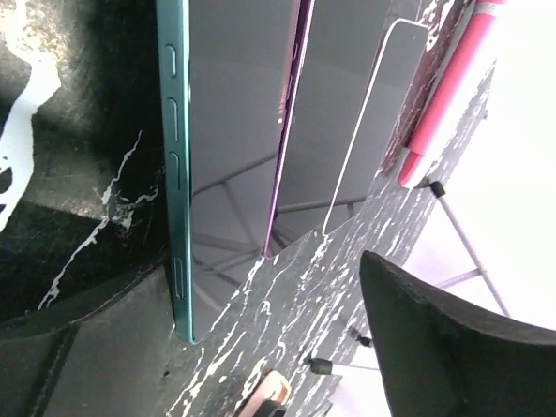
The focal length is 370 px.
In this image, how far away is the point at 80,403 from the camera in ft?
0.24

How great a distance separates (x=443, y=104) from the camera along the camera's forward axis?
34.5cm

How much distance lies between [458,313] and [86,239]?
0.10m

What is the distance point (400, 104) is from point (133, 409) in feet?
0.81

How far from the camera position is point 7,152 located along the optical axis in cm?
8.4

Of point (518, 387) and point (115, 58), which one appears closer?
point (518, 387)

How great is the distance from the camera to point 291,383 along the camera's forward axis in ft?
1.41

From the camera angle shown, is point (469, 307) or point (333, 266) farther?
point (333, 266)

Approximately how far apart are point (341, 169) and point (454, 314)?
6.22 inches

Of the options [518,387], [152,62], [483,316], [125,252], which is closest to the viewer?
[518,387]

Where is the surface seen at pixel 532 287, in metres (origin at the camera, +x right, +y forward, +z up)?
(0.509, 0.729, -0.158)

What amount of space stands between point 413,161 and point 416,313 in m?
0.30

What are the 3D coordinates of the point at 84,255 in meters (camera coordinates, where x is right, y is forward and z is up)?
(-0.060, 0.113, -0.015)

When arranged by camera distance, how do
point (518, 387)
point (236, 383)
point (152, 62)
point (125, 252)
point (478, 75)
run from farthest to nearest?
point (478, 75) > point (236, 383) > point (125, 252) > point (152, 62) > point (518, 387)

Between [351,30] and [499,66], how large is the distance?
0.62m

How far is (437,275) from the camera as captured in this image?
795 mm

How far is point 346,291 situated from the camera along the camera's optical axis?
0.45m

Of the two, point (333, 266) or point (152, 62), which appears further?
point (333, 266)

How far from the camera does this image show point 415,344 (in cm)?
9.0

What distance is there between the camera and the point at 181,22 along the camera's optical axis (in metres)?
0.09

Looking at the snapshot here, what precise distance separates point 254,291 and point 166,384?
7.2cm

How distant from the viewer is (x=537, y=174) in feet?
2.48

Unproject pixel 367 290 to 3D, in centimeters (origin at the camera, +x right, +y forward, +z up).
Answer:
(3.3, 13.7, -3.0)
